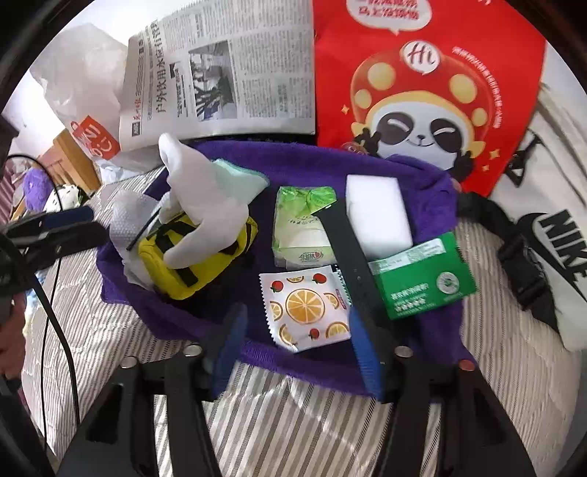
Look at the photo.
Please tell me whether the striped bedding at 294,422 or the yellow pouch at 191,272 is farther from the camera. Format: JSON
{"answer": "yellow pouch"}
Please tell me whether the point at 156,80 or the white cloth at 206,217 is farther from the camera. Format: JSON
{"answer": "point at 156,80"}
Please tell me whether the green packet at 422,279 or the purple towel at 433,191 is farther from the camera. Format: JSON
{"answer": "purple towel"}
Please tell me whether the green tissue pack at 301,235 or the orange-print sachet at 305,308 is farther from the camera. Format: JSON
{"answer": "green tissue pack"}
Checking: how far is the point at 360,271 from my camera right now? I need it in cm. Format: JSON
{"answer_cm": 15.3}
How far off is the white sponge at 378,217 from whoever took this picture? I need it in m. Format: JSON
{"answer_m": 0.175}
